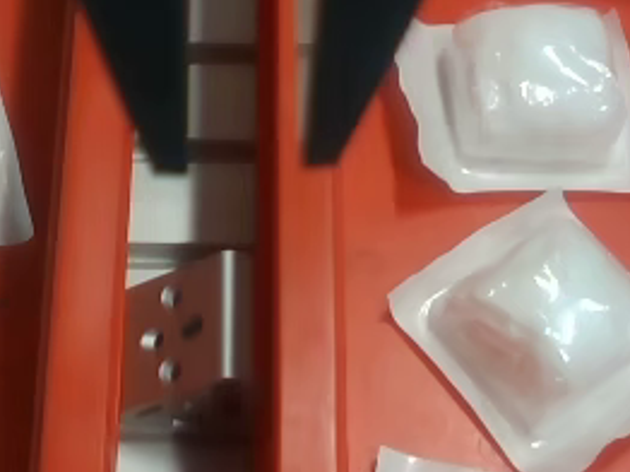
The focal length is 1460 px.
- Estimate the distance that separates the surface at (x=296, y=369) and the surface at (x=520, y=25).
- 0.169 m
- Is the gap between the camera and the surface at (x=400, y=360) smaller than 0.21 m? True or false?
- false
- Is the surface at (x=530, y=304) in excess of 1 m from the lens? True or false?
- false
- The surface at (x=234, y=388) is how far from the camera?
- 0.413 m
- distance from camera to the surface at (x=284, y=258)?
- 0.385 m
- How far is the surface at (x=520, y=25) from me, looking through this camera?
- 0.484 m
